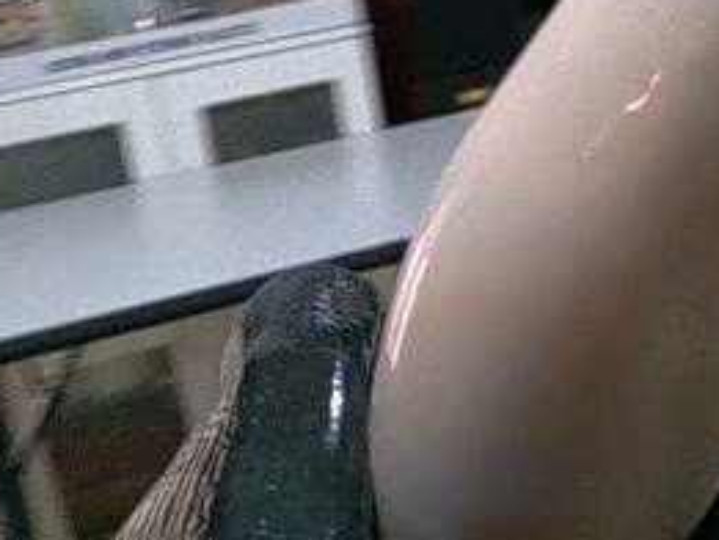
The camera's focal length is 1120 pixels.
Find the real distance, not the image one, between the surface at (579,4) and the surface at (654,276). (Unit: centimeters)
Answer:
1.6 cm
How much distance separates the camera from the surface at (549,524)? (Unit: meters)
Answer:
0.061 m
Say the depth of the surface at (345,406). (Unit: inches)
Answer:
2.6 in
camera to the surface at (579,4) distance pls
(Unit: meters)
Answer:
0.060 m
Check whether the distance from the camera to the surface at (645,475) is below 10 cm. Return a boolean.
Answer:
True
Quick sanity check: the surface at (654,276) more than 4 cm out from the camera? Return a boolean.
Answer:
True
